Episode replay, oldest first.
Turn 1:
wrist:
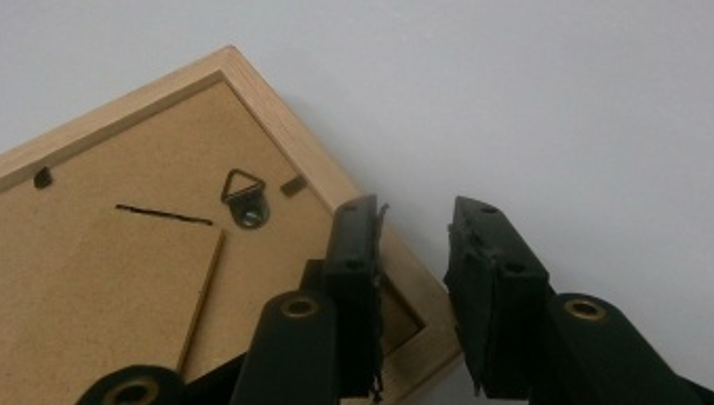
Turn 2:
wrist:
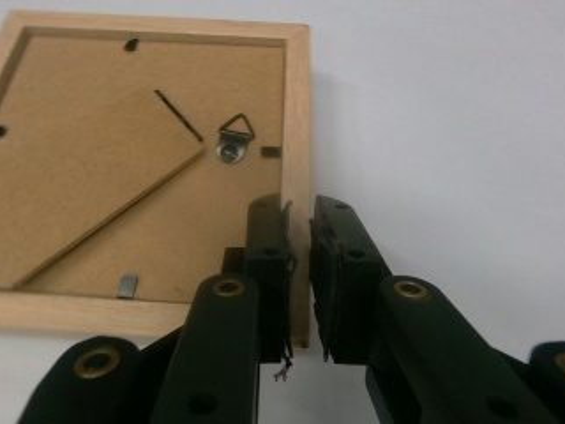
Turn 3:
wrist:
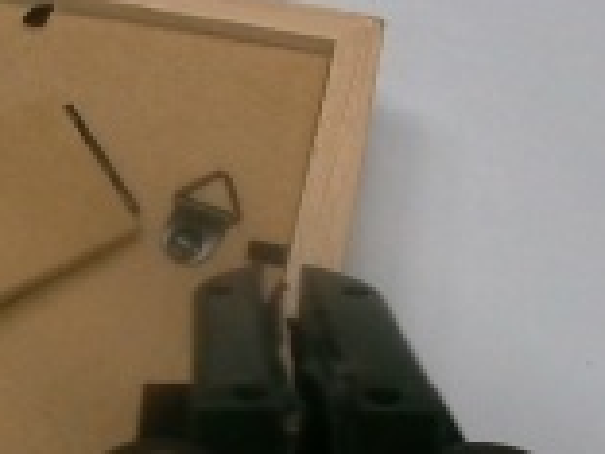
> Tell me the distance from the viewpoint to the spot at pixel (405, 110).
The camera sees the spot at pixel (405, 110) at a depth of 0.20 meters.
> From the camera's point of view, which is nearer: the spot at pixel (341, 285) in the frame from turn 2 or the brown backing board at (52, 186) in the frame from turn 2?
Comparing how far the spot at pixel (341, 285) in the frame from turn 2 and the brown backing board at (52, 186) in the frame from turn 2 are from the camera, the nearer is the spot at pixel (341, 285) in the frame from turn 2.
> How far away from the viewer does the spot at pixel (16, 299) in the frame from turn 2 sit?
From where the picture was taken, the spot at pixel (16, 299) in the frame from turn 2 is about 0.09 meters away.
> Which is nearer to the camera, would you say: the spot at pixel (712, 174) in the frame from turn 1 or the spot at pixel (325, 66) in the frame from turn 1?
Of the spot at pixel (712, 174) in the frame from turn 1 and the spot at pixel (325, 66) in the frame from turn 1, the one in front from the camera's view is the spot at pixel (712, 174) in the frame from turn 1.
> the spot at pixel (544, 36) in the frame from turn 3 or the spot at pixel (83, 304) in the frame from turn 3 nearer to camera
Checking the spot at pixel (544, 36) in the frame from turn 3 against the spot at pixel (83, 304) in the frame from turn 3, the one with less depth is the spot at pixel (83, 304) in the frame from turn 3.
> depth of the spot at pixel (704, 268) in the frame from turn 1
The estimated depth of the spot at pixel (704, 268) in the frame from turn 1 from the camera is 0.13 meters.
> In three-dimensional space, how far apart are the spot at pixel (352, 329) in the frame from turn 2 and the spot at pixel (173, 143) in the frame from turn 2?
Straight-line distance, the spot at pixel (352, 329) in the frame from turn 2 to the spot at pixel (173, 143) in the frame from turn 2: 0.08 meters.
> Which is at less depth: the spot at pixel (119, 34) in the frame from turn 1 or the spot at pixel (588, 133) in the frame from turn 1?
Between the spot at pixel (588, 133) in the frame from turn 1 and the spot at pixel (119, 34) in the frame from turn 1, the nearer to the camera turns out to be the spot at pixel (588, 133) in the frame from turn 1.
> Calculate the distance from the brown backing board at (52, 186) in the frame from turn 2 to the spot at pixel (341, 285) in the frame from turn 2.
The real-world distance between the brown backing board at (52, 186) in the frame from turn 2 and the spot at pixel (341, 285) in the frame from turn 2 is approximately 0.08 meters.
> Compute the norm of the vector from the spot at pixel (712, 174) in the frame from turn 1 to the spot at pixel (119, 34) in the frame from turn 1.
Between the spot at pixel (712, 174) in the frame from turn 1 and the spot at pixel (119, 34) in the frame from turn 1, the distance is 0.24 meters.
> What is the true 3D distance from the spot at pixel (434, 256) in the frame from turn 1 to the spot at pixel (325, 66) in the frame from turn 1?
Between the spot at pixel (434, 256) in the frame from turn 1 and the spot at pixel (325, 66) in the frame from turn 1, the distance is 0.09 meters.
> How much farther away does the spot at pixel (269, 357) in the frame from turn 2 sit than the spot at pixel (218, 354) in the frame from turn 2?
Depth-wise, the spot at pixel (269, 357) in the frame from turn 2 exceeds the spot at pixel (218, 354) in the frame from turn 2 by 0.02 meters.
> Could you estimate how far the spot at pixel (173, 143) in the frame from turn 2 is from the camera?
Measured from the camera, the spot at pixel (173, 143) in the frame from turn 2 is 0.12 meters away.
